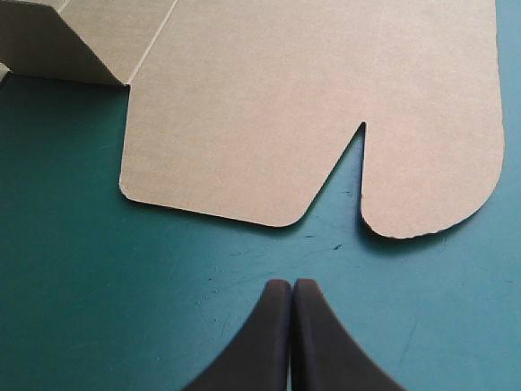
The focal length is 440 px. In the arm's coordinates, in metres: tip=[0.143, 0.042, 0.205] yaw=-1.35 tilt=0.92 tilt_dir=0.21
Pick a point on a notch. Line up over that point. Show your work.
Notch: pixel (362, 125)
Spot straight below the gripper: (283, 384)
Offset right in the picture ≈ 0.050 m
Offset up in the picture ≈ 0.159 m
Picture right, in the arm's axes = (cos(yaw), sin(yaw)) = (cos(-1.35), sin(-1.35)) = (0.219, -0.976)
Picture up, in the arm's axes = (-sin(yaw), cos(yaw)) = (0.976, 0.219)
Move = offset right × picture right + offset up × picture up = 0.050 × (0.219, -0.976) + 0.159 × (0.976, 0.219) = (0.166, -0.014) m
New position = tip + move = (0.143, 0.042) + (0.166, -0.014) = (0.309, 0.028) m
Distance to move = √(0.166² + (-0.014)²) = 0.167 m
Lined up already (within 0.02 m)? 0.167 ≥ 0.02, so no
